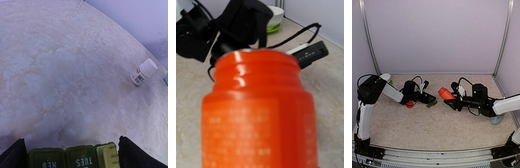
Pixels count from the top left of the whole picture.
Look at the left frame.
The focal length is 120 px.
Along the gripper's forward direction, how far do the fingertips have left to the white pill bottle at (144, 71), in centimeters? 14.4
How far to the left or right of where the gripper is pointing is the white pill bottle at (144, 71), in centimeters? 14.6 right
in the cam frame, jaws up or down toward the white pill bottle at (144, 71) up
